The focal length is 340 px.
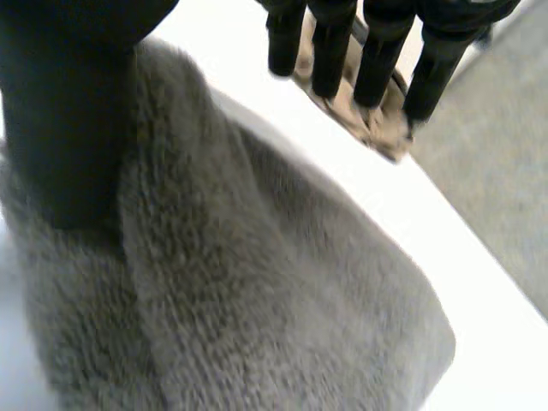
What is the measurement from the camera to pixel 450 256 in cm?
47.9

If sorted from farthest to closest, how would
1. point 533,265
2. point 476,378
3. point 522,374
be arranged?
point 533,265
point 522,374
point 476,378

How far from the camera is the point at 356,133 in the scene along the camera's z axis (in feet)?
1.938

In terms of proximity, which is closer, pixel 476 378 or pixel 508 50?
pixel 476 378

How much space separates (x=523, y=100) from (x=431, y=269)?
21.96 inches

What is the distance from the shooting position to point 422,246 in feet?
1.417

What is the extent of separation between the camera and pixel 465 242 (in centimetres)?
59.8

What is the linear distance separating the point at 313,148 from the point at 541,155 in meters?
0.539

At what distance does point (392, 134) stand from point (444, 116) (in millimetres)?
349

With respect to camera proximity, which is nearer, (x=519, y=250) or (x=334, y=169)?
(x=334, y=169)

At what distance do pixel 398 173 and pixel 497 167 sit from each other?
0.269m

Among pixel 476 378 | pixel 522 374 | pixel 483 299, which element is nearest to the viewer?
pixel 476 378

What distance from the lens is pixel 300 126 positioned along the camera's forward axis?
1.487 ft

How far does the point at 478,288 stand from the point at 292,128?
33.5 cm

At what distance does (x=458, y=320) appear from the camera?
0.344m

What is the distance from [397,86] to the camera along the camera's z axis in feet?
1.945

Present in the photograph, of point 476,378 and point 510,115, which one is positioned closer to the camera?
point 476,378

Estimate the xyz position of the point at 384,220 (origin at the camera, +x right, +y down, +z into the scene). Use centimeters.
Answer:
(13.8, 2.1, 40.9)

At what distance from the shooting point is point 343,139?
1.766 ft

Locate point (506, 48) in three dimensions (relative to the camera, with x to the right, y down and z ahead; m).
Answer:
(0.541, -0.355, 0.767)

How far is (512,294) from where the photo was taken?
567 millimetres

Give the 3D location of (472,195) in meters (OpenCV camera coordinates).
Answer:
(0.449, -0.016, 0.747)

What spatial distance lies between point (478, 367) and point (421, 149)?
675 millimetres
